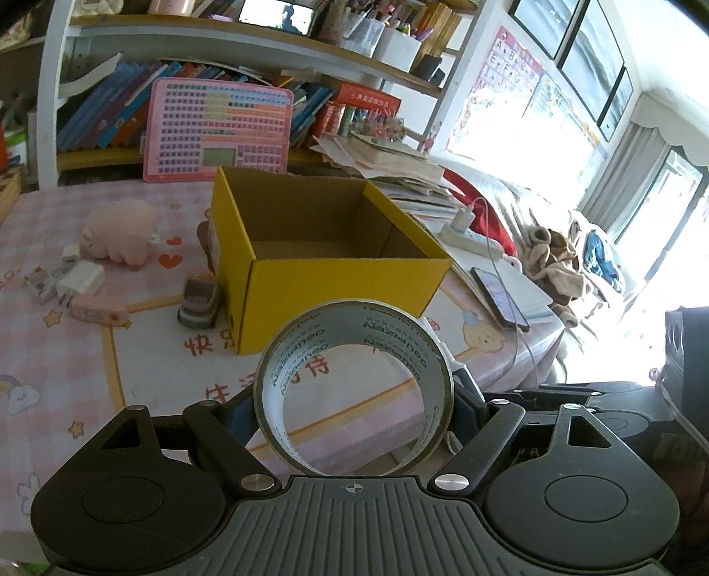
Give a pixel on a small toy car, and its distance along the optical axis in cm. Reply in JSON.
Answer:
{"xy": [200, 301], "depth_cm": 30.6}

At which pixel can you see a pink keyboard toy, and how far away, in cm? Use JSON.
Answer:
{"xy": [217, 129], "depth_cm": 55.8}

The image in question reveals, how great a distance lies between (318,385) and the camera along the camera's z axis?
0.327m

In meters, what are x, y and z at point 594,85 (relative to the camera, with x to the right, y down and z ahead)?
(1.672, -1.538, 1.456)

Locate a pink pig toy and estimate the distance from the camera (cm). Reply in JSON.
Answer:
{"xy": [122, 233], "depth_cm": 31.5}

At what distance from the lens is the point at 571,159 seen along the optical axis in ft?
6.486

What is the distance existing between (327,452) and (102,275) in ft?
1.039

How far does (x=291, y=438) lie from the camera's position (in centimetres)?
27.1

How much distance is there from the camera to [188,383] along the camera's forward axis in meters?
0.273

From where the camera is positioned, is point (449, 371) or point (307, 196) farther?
point (307, 196)

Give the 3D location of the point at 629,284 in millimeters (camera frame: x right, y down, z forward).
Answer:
(2781, -213, 2498)

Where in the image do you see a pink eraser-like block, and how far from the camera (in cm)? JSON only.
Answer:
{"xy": [95, 313], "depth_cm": 26.3}

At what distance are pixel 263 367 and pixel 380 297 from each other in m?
0.247

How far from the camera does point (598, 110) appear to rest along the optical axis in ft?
5.540

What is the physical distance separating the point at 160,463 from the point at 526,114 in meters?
1.973

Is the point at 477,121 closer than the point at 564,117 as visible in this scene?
Yes

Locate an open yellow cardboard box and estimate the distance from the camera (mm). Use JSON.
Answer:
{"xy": [346, 284], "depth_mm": 318}

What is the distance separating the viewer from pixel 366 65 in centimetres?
61.9

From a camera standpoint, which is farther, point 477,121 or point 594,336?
point 594,336

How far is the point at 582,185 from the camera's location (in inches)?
94.02

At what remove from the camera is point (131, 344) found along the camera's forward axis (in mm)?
274

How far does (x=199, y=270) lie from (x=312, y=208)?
7.50 inches
